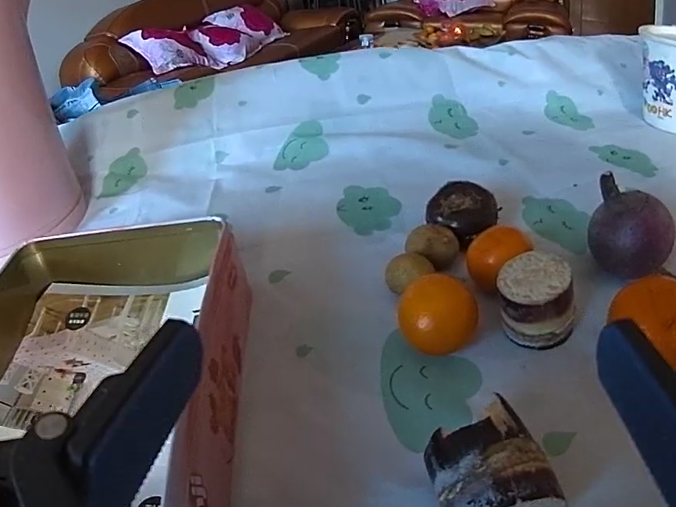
Is the part of the metal tray near [158, 253] lost if only the right half of the frame is kept?
A. no
B. yes
Answer:
B. yes
Would a gripper starting at the left edge of the image have more or less risk of hitting the metal tray near [158, 253] than one at the right edge?
A. more
B. less
Answer:
A. more
